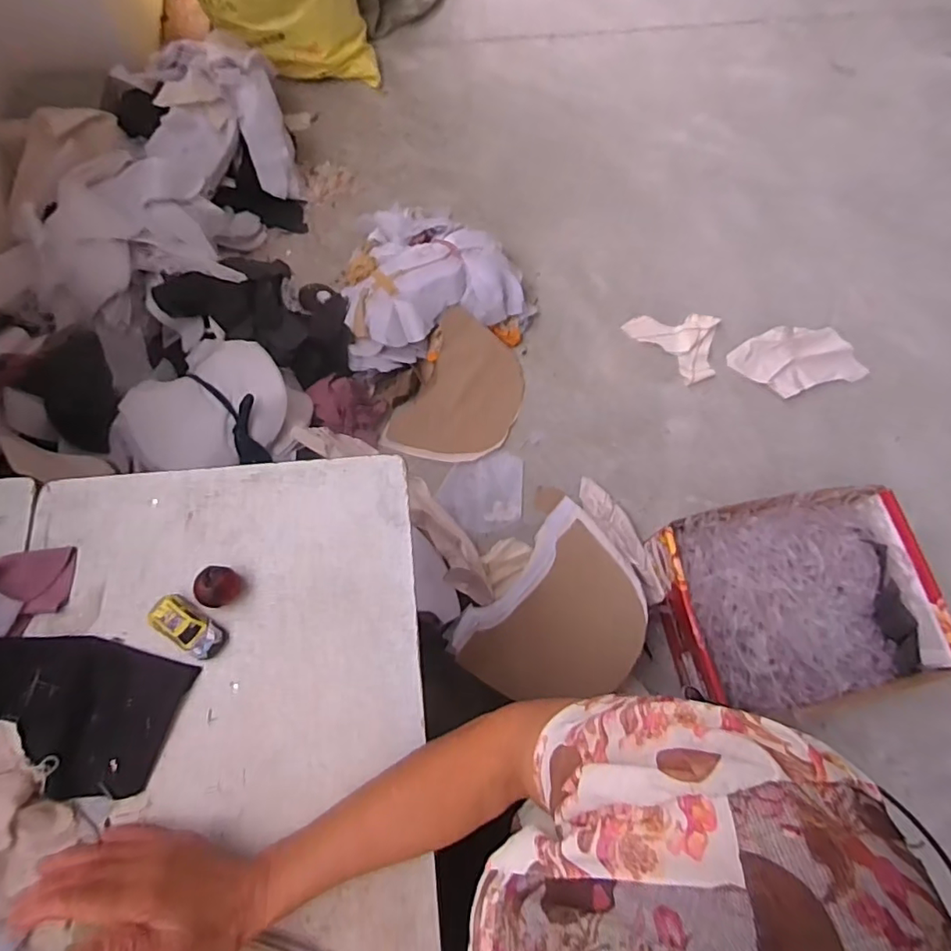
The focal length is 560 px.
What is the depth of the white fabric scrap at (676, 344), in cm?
111.2
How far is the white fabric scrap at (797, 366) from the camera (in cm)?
109.7
